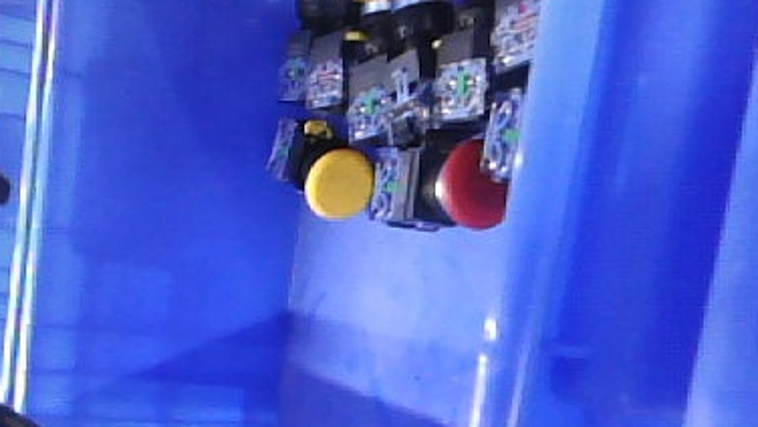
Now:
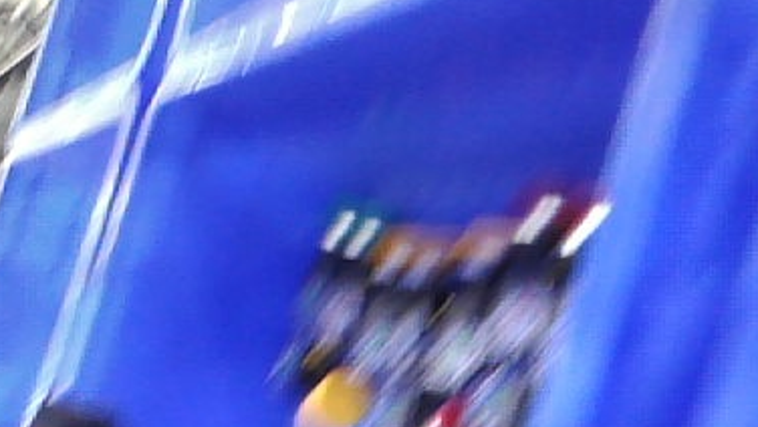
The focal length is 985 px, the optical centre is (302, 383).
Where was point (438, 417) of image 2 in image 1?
[447, 173]
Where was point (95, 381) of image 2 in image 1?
[68, 204]
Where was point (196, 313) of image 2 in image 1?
[168, 112]
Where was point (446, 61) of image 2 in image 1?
out of view
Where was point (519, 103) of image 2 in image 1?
out of view
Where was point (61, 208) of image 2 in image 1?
[21, 37]
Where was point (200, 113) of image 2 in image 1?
out of view
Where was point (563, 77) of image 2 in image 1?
out of view
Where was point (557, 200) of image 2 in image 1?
out of view
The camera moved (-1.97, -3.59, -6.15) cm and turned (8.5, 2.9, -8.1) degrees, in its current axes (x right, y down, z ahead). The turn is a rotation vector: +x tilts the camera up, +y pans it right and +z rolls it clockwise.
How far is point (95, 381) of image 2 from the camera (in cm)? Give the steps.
In image 1: (68, 204)
Lens distortion: small
With the camera's turn undone = (68, 204) rotated by (-8.5, -2.9, 8.1) degrees = (37, 316)
Shift in y = 316 - 381 = -65 px
Pixels from centre = 316 - 383 = -67 px
Depth = (focal length × move down - pixels from centre × move ahead) / shift = (985 × (-3.59) - (-67) × (-6.15)) / (-65) = (-3536.15 - 412.05) / (-65) = -3948.2 / (-65) = 60.7 cm
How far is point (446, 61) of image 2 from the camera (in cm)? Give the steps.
In image 1: out of view, so can't triangulate
Estimated depth ≈ 37.8 cm
